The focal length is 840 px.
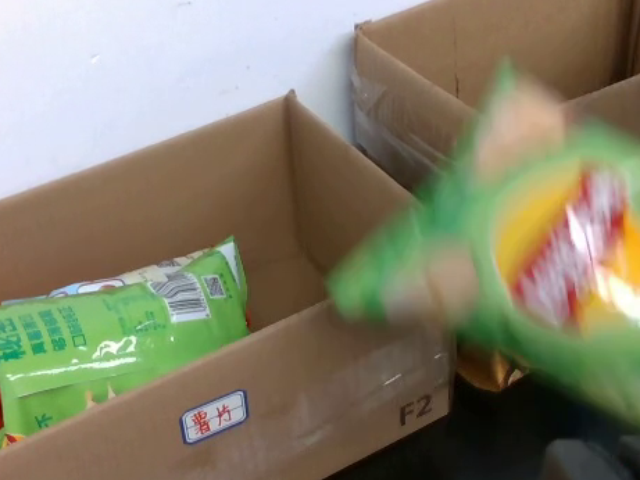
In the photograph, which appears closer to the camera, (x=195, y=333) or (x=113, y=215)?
(x=195, y=333)

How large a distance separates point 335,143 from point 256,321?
6.22 inches

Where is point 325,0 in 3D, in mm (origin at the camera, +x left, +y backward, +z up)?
(-3, -602, 168)

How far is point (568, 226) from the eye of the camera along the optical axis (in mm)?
338

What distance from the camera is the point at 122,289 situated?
0.45 meters

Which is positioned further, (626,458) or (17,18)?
(17,18)

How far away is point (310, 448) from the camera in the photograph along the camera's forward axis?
502 mm

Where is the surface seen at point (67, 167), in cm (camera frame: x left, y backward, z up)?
(17.2, -56.7, 5.0)

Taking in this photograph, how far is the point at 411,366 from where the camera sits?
0.51m

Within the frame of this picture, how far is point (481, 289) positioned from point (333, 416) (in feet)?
0.58

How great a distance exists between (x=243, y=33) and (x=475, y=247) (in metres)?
0.29

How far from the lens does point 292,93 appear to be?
1.992 feet

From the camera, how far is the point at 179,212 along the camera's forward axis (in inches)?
23.99

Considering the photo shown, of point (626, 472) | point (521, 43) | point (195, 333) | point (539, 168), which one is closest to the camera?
point (626, 472)

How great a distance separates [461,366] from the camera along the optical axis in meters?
0.59

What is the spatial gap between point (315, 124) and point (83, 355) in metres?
0.24

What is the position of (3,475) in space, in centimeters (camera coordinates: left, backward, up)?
(14.8, -38.3, -11.1)

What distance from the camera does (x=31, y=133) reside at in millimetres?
542

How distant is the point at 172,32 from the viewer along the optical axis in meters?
0.56

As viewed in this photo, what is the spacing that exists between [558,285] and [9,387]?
0.860 ft

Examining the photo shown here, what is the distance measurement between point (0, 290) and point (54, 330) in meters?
0.16

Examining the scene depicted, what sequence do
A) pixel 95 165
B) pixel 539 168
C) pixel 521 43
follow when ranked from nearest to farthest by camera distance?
pixel 539 168, pixel 95 165, pixel 521 43

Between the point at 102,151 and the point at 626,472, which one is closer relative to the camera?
the point at 626,472
